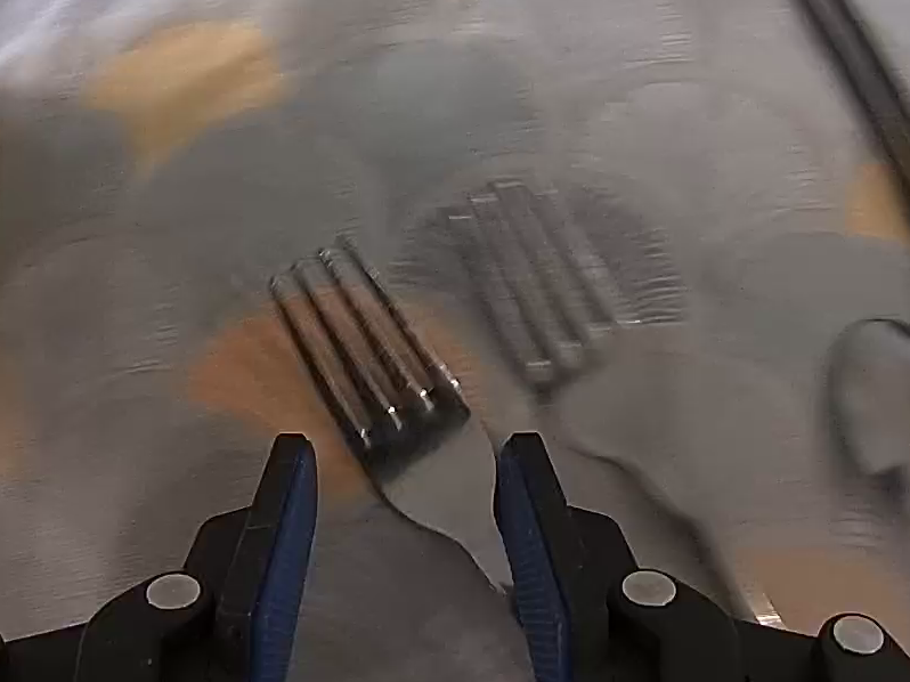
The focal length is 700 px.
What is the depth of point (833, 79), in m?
0.142
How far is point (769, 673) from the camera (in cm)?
6.4
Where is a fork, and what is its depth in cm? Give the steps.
Location: (379, 379)
Edges: (354, 455), (459, 385)
Size in pixels = sqrt((459 - 354)**2 + (455 - 385)**2) = 126 px
Actual size ~ 2.4 cm
Distance from the camera = focal length * actual size / size in pixels = 700 * 2.4 / 126 = 13.3 cm
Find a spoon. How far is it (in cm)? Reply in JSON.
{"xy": [904, 409], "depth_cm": 11.2}
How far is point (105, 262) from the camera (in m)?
0.157
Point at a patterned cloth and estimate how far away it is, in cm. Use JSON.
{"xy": [246, 24], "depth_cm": 17.8}
